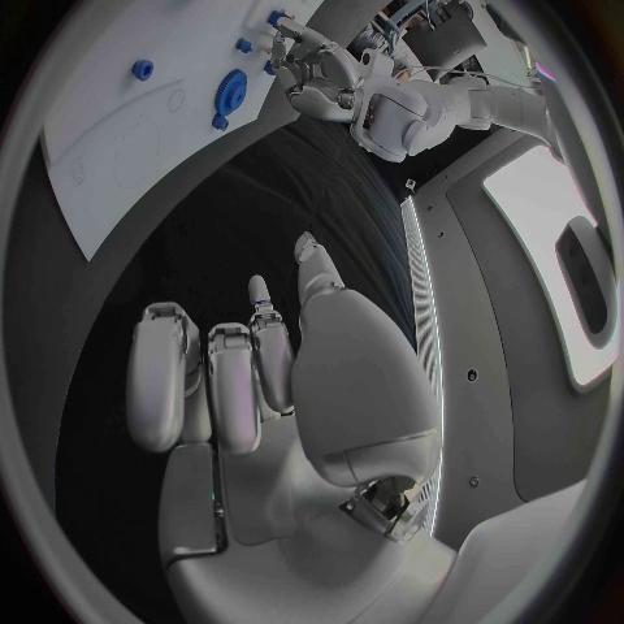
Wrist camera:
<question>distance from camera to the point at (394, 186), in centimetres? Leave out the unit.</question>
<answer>240</answer>
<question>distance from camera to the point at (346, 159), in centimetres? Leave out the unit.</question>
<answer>150</answer>
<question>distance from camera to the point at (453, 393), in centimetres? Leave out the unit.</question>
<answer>86</answer>
